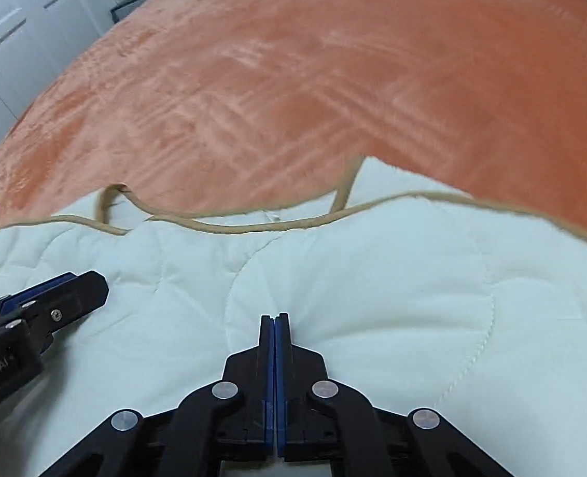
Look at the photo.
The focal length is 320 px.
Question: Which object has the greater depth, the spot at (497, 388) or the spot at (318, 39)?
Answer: The spot at (318, 39) sits farther back.

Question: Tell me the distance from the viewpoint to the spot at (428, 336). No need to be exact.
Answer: Maybe 105 mm.

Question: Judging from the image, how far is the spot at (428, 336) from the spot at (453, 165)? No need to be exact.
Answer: Just about 126 mm.

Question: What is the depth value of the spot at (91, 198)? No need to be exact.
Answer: Estimated at 199 mm.

